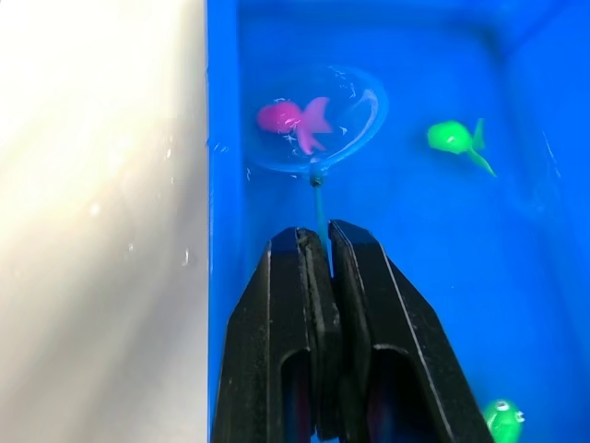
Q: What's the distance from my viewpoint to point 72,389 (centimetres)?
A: Approximately 16.1 centimeters.
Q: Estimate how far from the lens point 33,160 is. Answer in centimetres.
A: 18.2 centimeters, roughly.
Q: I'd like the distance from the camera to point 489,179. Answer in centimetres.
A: The depth is 19.6 centimeters.
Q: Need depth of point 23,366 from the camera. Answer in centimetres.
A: That's 16.0 centimeters.
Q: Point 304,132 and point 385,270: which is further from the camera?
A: Point 304,132 is further.
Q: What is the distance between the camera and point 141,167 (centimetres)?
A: It's about 19.5 centimeters away.
